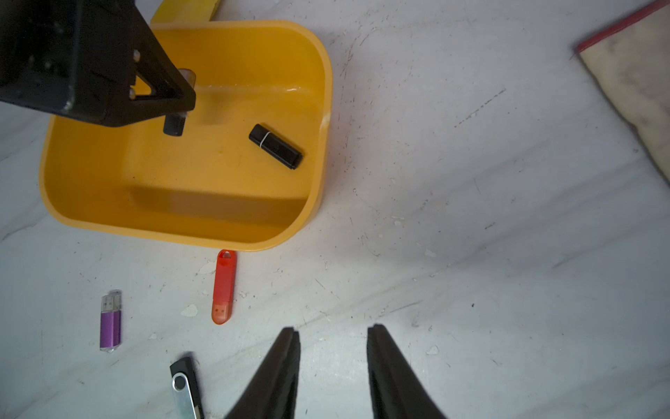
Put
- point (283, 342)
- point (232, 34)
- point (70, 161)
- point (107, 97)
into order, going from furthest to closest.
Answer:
point (70, 161), point (232, 34), point (107, 97), point (283, 342)

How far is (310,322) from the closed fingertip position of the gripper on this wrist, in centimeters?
12.9

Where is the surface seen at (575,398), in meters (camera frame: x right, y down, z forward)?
(0.183, 0.134, 0.175)

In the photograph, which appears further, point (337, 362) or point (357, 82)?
point (357, 82)

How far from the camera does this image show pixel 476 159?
0.681 ft

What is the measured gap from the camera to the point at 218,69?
0.759 ft

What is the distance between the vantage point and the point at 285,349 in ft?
0.262

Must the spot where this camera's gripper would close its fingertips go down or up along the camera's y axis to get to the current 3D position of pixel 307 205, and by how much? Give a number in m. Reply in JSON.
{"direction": "up", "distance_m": 0.051}

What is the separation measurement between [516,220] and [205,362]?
30.5 cm

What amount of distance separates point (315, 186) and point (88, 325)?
29.7cm

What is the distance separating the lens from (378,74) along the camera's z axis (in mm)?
232

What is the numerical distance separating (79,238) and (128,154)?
0.108 m

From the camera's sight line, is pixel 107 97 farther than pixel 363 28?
No

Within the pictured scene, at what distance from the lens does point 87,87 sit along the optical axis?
10.8cm

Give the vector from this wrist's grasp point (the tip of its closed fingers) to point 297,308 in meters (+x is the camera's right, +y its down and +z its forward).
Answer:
(-0.032, 0.037, 0.121)

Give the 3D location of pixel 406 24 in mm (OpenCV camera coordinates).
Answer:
(75, -169, 234)

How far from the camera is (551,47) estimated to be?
20.9cm

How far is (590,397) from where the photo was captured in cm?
17.4

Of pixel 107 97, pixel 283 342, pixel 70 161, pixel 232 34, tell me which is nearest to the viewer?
pixel 283 342

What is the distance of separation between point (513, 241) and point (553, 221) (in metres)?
0.035

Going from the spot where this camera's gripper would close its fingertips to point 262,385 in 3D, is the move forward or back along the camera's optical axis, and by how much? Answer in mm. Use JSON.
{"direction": "back", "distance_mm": 30}

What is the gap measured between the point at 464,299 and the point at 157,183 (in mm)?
319

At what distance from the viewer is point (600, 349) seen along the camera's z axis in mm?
176

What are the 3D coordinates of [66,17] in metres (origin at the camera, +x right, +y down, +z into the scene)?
(-0.115, -0.077, 0.102)

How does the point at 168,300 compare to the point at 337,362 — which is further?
the point at 168,300

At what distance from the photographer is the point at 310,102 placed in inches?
9.29
